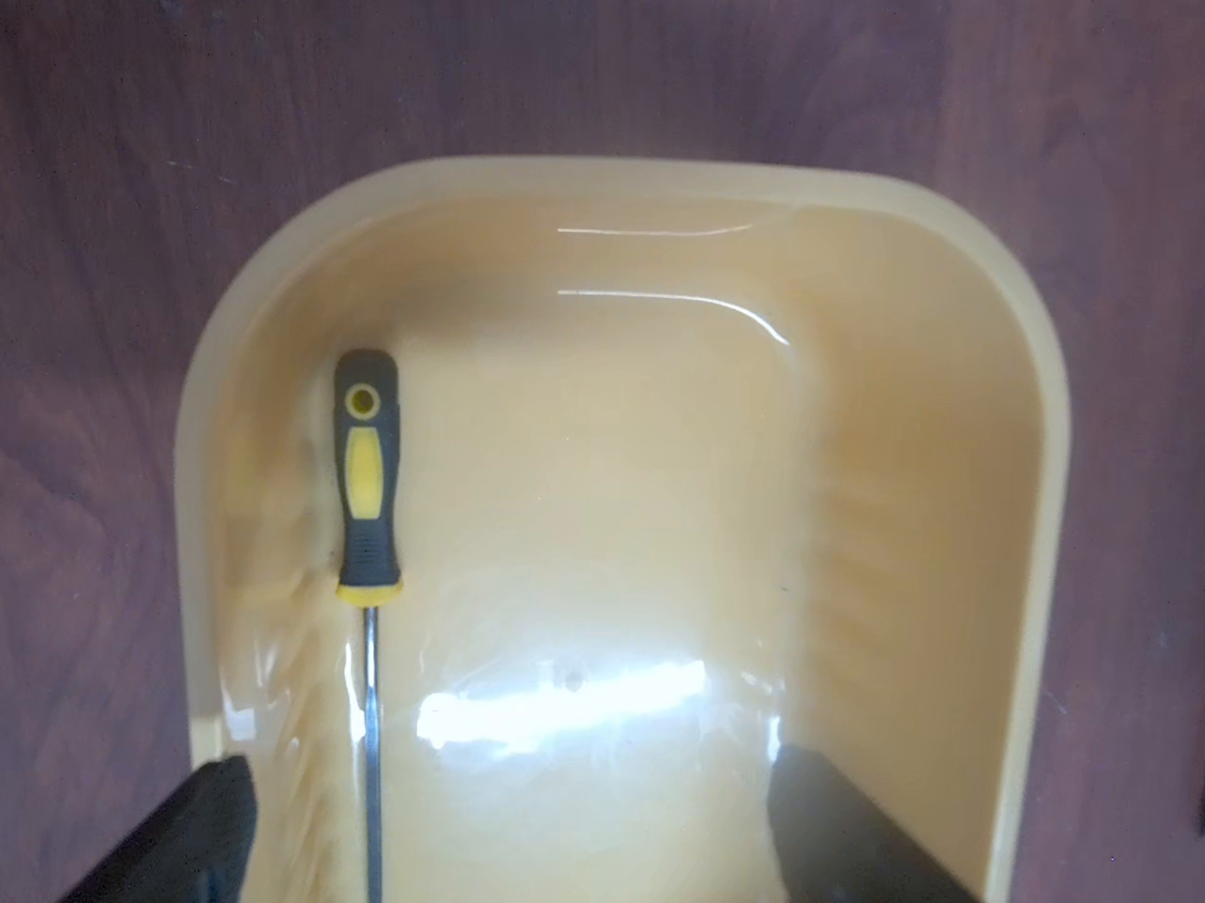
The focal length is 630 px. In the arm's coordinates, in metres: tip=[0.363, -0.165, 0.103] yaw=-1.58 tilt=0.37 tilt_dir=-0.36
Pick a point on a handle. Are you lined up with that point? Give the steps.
Handle: at (364, 368)
Spot straight below the gripper: (477, 569)
Gap right in the picture ≈ -0.028 m
Gap up in the picture ≈ 0.054 m
Picture right, in the arm's axes = (cos(yaw), sin(yaw)) = (cos(-1.58), sin(-1.58)) = (-0.009, -1.000)
Picture up, in the arm's axes = (-sin(yaw), cos(yaw)) = (1.000, -0.009)
Move = gap right × picture right + gap up × picture up = -0.028 × (-0.009, -1.000) + 0.054 × (1.000, -0.009) = (0.054, 0.028) m
New position = tip + move = (0.363, -0.165) + (0.054, 0.028) = (0.417, -0.137) m
Length of the move = √(0.054² + 0.028²) = 0.061 m
Lined up (within 0.02 m)? 0.061 ≥ 0.02, so no
